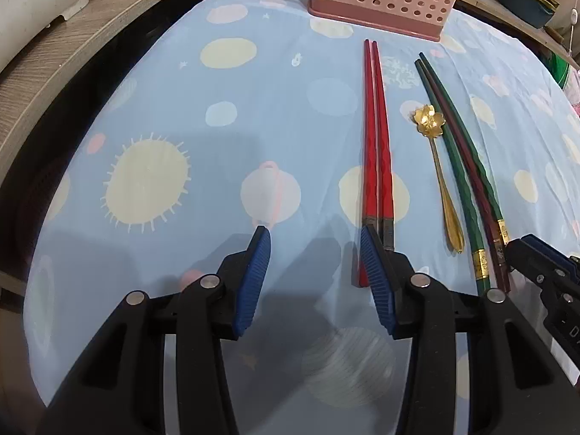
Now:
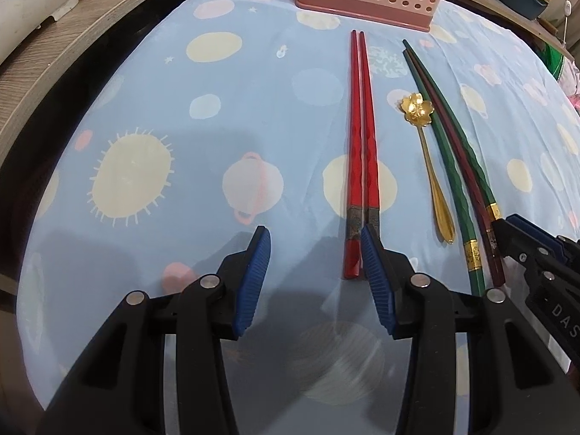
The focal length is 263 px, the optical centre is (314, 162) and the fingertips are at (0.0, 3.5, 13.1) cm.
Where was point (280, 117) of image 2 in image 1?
[295, 126]
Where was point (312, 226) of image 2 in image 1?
[328, 236]
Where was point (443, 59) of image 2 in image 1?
[453, 69]
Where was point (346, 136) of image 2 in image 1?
[361, 147]
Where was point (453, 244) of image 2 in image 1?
[462, 254]
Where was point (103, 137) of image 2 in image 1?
[117, 142]
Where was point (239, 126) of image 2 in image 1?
[254, 135]
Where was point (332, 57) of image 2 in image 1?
[345, 67]
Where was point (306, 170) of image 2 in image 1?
[322, 180]
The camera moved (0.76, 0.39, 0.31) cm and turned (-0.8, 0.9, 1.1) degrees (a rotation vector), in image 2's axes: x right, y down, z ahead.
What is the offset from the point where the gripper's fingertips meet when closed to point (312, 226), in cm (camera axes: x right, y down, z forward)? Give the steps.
In image 1: (328, 236)
Lens distortion: too large to triangulate
Estimated depth ≈ 13.7 cm
Right of the camera = (x - centre x) × depth / focal length = (312 - 314) × 13.7 / 263 = -0.1 cm
Down from the camera = (y - centre y) × depth / focal length = (226 - 162) × 13.7 / 263 = 3.3 cm
Offset = (right, down, depth) - fingertips = (-0.1, 3.3, 13.7) - (0.0, 3.5, 13.1) = (-0.1, -0.2, 0.6) cm
Between the fingers? maybe
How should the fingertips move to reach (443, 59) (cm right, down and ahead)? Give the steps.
In image 1: (453, 69)
Lens distortion: too large to triangulate
Estimated depth ≈ 25.8 cm
Right of the camera ≈ 14.8 cm
Down from the camera ≈ -11.8 cm
Offset = (right, down, depth) - fingertips = (14.8, -11.8, 25.8) - (0.0, 3.5, 13.1) = (14.8, -15.3, 12.7) cm
Between the fingers? no
